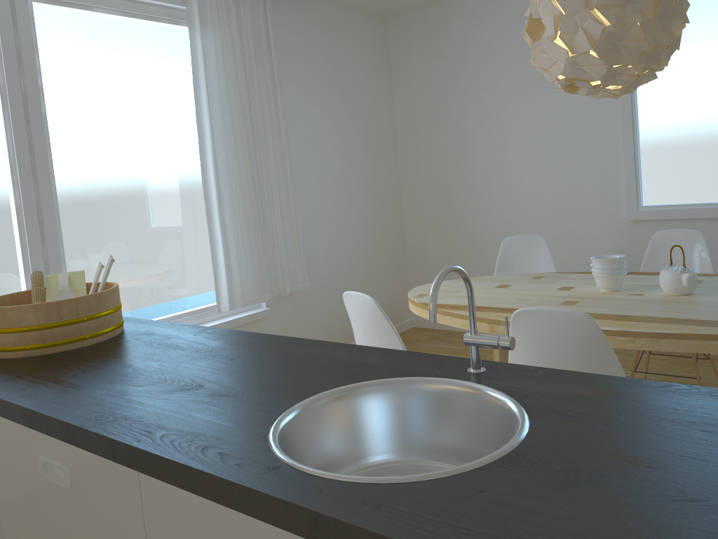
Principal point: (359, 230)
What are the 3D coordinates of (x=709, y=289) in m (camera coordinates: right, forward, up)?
(1.53, 2.70, -0.26)

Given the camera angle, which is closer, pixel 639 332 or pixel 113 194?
pixel 639 332

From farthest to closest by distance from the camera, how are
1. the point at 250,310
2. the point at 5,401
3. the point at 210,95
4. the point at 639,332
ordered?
the point at 250,310 > the point at 210,95 > the point at 639,332 > the point at 5,401

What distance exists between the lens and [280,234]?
415 centimetres

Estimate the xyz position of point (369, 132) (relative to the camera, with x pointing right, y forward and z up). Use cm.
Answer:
(9, 510, 81)

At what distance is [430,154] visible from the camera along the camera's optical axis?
5.21 m

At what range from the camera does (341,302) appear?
15.7 feet

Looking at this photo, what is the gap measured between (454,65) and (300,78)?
1306 millimetres

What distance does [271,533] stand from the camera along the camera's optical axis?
0.79 m

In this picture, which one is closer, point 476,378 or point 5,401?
point 476,378

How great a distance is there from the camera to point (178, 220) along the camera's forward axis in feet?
12.3

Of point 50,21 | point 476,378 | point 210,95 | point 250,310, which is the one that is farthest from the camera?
point 250,310

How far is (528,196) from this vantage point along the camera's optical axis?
4.72 metres

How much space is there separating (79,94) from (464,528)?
128 inches

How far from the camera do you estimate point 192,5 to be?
371cm

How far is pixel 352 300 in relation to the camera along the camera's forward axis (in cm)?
247

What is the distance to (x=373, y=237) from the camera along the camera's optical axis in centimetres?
511

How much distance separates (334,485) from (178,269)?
3.15m

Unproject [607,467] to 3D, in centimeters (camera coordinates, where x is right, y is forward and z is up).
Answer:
(31, 77, -29)

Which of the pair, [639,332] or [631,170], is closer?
[639,332]

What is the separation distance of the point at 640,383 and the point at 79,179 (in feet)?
9.91

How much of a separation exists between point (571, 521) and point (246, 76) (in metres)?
3.72

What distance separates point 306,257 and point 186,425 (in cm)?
345
